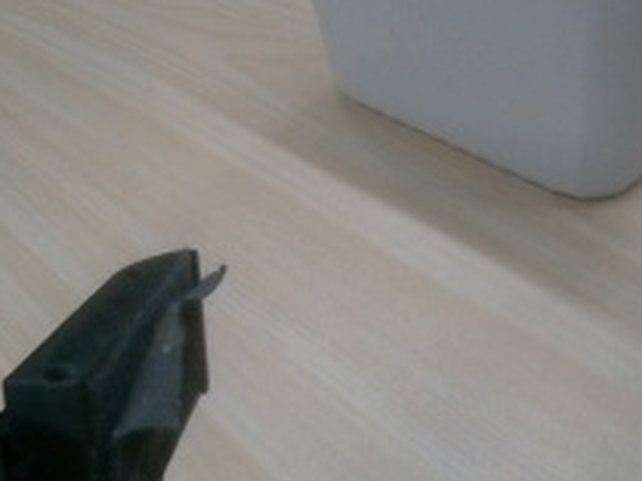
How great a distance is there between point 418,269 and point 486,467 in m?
0.071

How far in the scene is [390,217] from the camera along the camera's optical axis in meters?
0.242

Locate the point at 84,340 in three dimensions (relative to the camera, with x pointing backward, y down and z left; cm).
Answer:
(-7.6, 1.1, 2.6)

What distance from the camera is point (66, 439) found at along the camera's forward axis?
2.68 inches

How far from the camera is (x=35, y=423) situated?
0.068 metres

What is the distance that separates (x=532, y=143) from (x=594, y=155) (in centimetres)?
2.2

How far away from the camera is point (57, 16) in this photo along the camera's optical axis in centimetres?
41.0

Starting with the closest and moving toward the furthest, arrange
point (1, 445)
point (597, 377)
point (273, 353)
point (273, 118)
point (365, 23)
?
point (1, 445) < point (597, 377) < point (273, 353) < point (365, 23) < point (273, 118)

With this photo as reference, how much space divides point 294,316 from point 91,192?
12.0cm

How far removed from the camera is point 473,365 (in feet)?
0.639

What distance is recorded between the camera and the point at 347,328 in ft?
0.703

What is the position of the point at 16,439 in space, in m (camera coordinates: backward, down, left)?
(-0.069, 0.020, 0.030)

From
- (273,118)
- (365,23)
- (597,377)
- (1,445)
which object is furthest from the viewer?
(273,118)

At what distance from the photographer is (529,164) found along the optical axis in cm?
23.2

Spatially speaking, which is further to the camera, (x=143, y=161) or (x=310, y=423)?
(x=143, y=161)

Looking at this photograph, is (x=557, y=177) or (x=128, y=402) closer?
(x=128, y=402)

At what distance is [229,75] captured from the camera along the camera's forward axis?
328 mm

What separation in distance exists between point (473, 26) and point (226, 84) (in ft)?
0.483

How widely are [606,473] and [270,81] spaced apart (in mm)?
223

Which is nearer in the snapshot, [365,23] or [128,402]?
[128,402]

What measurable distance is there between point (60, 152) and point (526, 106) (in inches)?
8.30

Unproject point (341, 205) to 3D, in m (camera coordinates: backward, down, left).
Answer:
(-0.253, -0.013, -0.008)

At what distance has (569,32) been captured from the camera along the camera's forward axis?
7.26 inches
